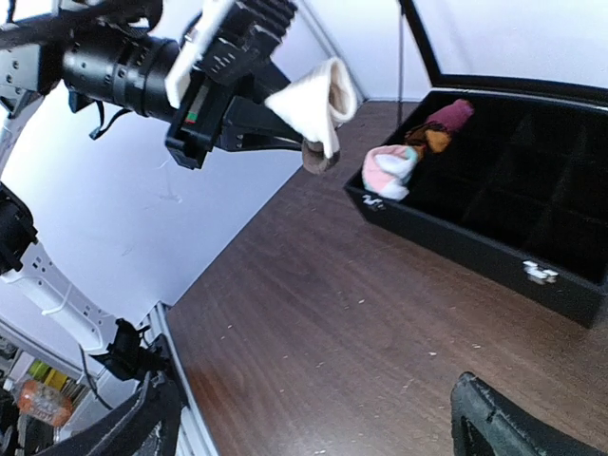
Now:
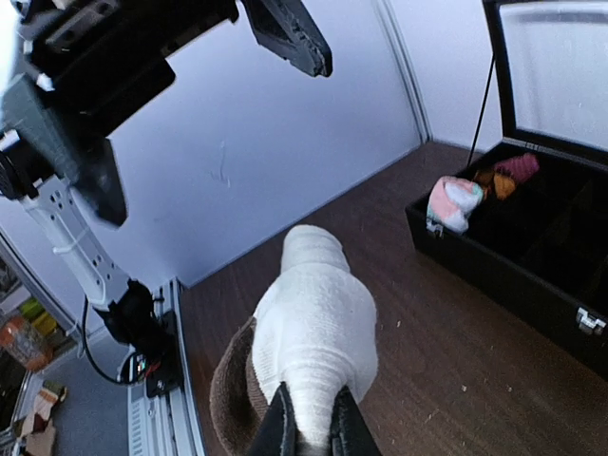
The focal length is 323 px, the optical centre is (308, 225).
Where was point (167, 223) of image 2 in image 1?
[135, 254]
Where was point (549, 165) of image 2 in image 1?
[483, 107]
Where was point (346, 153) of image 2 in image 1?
hidden
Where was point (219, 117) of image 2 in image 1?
[152, 140]
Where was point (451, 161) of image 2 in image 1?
[389, 119]
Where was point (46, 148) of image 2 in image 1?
moved
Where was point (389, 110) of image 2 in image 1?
hidden
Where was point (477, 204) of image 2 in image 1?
[413, 167]
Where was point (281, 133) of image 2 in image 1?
hidden
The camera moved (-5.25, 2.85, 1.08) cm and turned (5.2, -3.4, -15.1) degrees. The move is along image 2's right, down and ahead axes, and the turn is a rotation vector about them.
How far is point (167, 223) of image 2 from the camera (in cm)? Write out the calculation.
Match in image 1: (135, 254)
Lens distortion: too large to triangulate
Estimated depth ≈ 64.3 cm
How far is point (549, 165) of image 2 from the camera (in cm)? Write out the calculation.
Match in image 1: (483, 107)
Lens distortion: too large to triangulate
Estimated depth ≈ 39.3 cm
